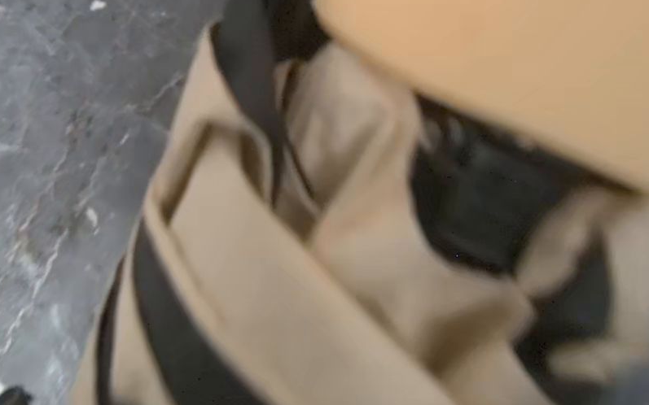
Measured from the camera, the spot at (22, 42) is 11.6 centimeters away.
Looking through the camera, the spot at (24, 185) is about 12.8 centimeters away.
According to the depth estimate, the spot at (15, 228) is 13.3 centimeters from the camera.
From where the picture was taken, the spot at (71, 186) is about 12.4 centimeters away.
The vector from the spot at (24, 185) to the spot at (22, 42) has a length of 3.2 centimeters.
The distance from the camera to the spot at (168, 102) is 11.1 centimeters.
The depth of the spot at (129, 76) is 11.1 centimeters.
